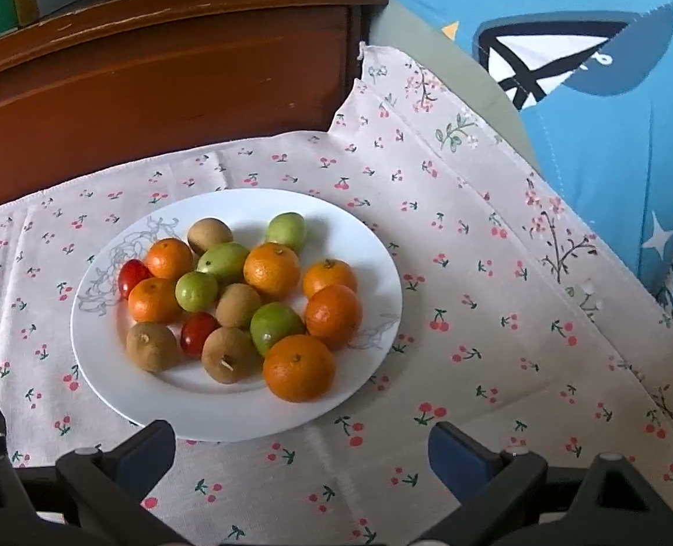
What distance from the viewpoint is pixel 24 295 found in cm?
26.2

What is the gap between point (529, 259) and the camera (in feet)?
0.81

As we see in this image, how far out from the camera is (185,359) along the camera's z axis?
226 millimetres

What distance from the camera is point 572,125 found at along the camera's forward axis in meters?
0.20

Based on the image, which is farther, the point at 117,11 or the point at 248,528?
the point at 117,11

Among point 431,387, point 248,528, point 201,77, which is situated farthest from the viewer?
point 201,77

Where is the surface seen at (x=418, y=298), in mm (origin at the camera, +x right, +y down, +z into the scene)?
(53, 16, 279)

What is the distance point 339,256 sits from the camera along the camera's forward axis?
0.29 meters

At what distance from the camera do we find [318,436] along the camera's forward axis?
0.21m

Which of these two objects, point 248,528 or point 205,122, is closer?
point 248,528

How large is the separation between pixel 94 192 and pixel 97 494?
358 mm

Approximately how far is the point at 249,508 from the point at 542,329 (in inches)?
7.62

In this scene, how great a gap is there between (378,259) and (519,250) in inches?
3.60

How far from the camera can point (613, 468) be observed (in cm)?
7.0

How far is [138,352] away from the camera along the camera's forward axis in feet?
0.69

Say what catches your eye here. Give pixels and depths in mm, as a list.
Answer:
- blue cartoon-print quilt [599,79]: 170 mm
- plate [366,259]: 285 mm
- dark wooden cabinet [121,79]: 321 mm

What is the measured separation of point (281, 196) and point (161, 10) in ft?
0.61

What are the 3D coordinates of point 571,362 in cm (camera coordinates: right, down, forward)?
(14.0, 4.9, 22.7)
